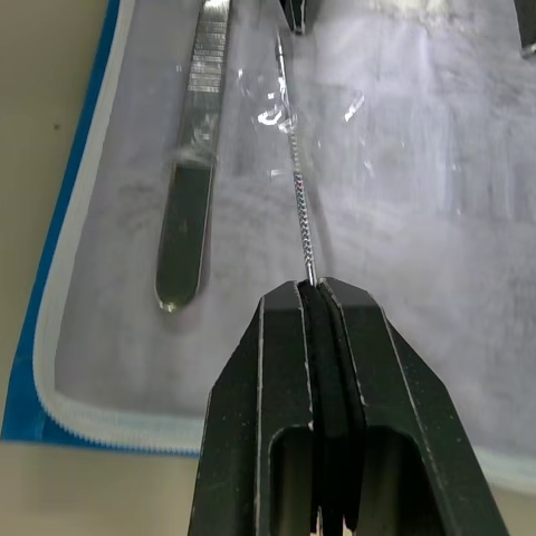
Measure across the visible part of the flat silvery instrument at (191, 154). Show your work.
Real span ≈ 1.0 cm
Opposite edges: (176, 152), (215, 158)
Span in pixels = √((215 − 176)² + (158 − 152)²) = 39 px
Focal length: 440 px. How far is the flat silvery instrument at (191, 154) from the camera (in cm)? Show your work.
Distance from the camera = focal length × real span ÷ span in pixels = 440 × 1.0 ÷ 39 = 11.3 cm
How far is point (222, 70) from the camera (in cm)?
11.9
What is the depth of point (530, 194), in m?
0.122
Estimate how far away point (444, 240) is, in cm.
11.8
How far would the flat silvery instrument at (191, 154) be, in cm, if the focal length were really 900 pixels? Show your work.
Distance from the camera = focal length × real span ÷ span in pixels = 900 × 1.0 ÷ 39 = 23.1 cm
